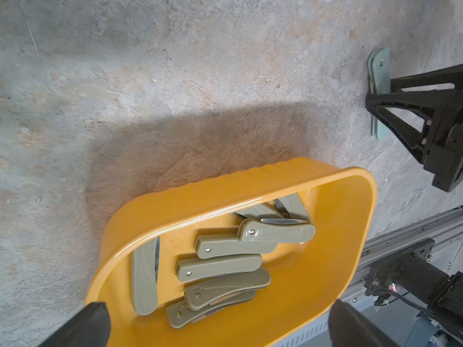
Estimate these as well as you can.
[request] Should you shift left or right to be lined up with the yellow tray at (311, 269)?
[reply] Right
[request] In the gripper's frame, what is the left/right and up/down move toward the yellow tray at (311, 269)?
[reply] Right by 0.106 m, down by 0.128 m
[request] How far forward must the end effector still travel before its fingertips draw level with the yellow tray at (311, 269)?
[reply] Around 0.139 m
